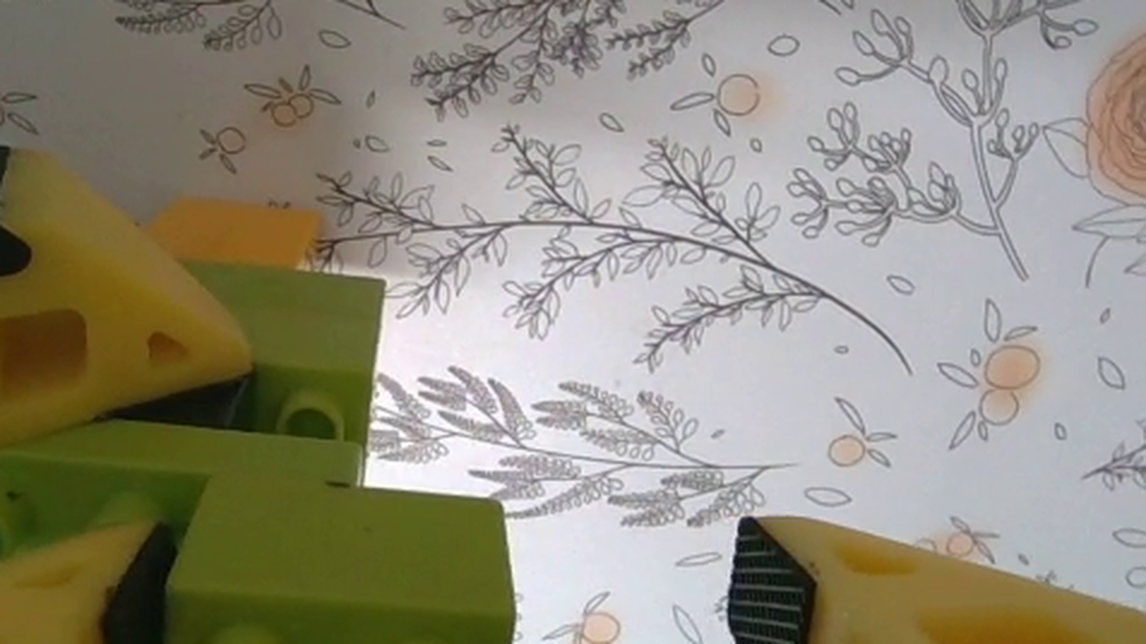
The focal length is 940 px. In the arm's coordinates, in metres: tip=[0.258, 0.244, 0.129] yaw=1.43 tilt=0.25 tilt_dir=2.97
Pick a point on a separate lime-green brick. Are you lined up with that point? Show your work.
Separate lime-green brick: pixel (339, 618)
Where the gripper would land: (458, 565)
Offset right in the picture ≈ -0.010 m
Offset up in the picture ≈ 0.002 m
Picture right, in the arm's axes = (cos(yaw), sin(yaw)) = (cos(1.43), sin(1.43)) = (0.140, 0.990)
Picture up, in the arm's axes = (-sin(yaw), cos(yaw)) = (-0.990, 0.140)
Move = offset right * picture right + offset up * picture up = -0.010 * (0.140, 0.990) + 0.002 * (-0.990, 0.140) = (-0.003, -0.010) m
New position = tip + move = (0.258, 0.244) + (-0.003, -0.010) = (0.255, 0.234) m
Distance to move = sqrt((-0.003)^2 + (-0.010)^2) = 0.010 m
Lined up (within 0.02 m)? 0.010 < 0.02, so yes
